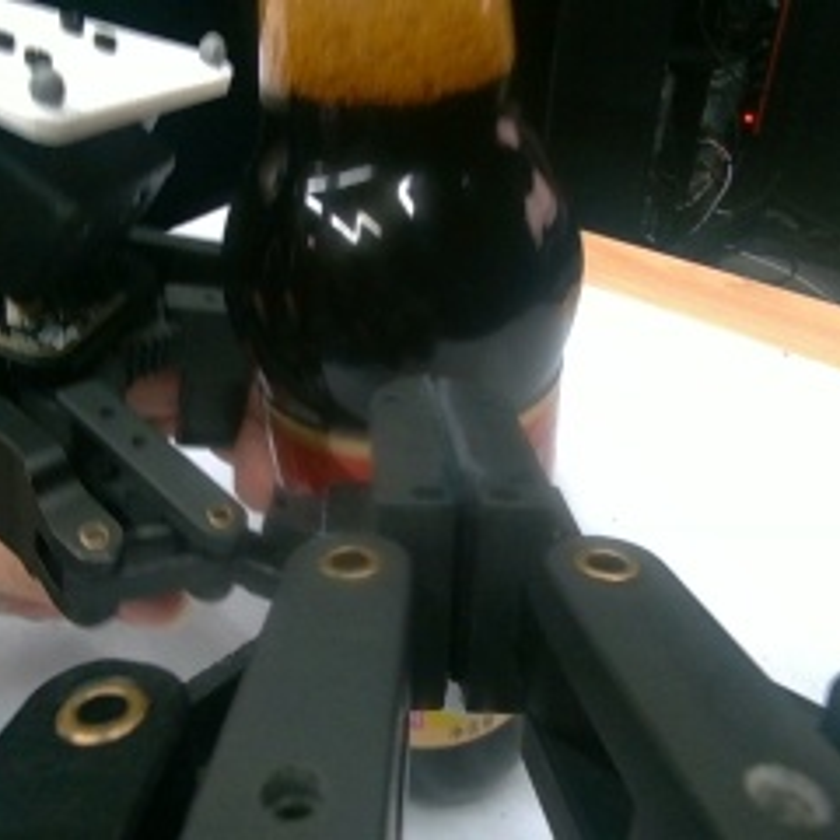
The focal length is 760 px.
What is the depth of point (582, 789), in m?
0.068
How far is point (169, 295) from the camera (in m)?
0.180
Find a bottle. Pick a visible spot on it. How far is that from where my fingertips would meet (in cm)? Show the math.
Where the fingertips would meet: pixel (433, 463), depth ≈ 11.2 cm
Bottle: pixel (404, 236), depth ≈ 11.5 cm
Forward = object depth - fingertip depth = 11.5 - 11.2 = 0.3 cm
Right of the fingertips ≈ -0.4 cm
Down from the fingertips ≈ -3.4 cm
Straight-line distance = √(forward² + right² + down²) = √(0.3² + (-0.4)² + (-3.4)²) = 3.4 cm
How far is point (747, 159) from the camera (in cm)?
178.2
